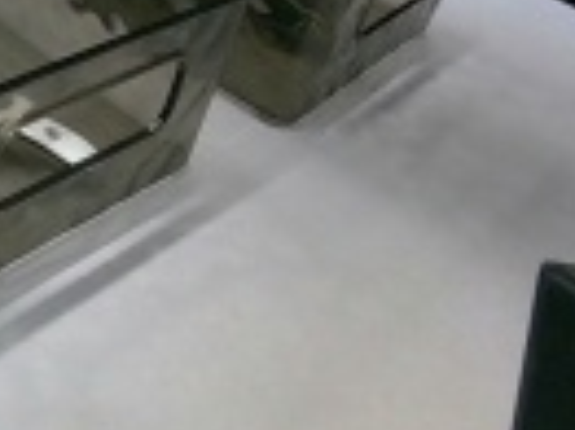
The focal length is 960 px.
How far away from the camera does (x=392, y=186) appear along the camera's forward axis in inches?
15.59

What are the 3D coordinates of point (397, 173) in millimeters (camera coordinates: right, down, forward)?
(41, -16, 404)

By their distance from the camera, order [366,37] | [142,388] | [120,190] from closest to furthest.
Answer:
[142,388]
[120,190]
[366,37]

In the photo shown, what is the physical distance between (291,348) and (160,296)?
1.74 inches

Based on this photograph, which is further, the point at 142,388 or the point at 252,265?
the point at 252,265

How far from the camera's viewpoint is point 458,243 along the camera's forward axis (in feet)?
1.251

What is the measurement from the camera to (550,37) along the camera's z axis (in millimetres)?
562

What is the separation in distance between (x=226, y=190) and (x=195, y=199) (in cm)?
1.4

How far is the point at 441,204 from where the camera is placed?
39.6cm

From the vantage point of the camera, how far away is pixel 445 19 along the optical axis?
53.5cm

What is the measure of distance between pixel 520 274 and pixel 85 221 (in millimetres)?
164

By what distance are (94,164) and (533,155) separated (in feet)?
0.748

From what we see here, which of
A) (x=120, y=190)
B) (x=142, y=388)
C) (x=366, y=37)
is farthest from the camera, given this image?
(x=366, y=37)

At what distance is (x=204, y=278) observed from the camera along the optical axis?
0.316 m

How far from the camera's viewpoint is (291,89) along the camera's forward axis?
391mm

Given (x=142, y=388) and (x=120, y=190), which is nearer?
(x=142, y=388)

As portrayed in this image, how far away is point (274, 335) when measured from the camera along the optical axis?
30.7cm

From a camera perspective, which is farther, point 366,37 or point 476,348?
point 366,37

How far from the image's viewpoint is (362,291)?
1.112 feet

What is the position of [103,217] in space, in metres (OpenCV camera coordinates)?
(-0.062, 0.001, 0.319)

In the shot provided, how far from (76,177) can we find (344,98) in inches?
6.95

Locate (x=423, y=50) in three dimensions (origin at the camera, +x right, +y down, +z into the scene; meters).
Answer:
(0.063, -0.081, 0.500)

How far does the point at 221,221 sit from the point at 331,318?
0.052m
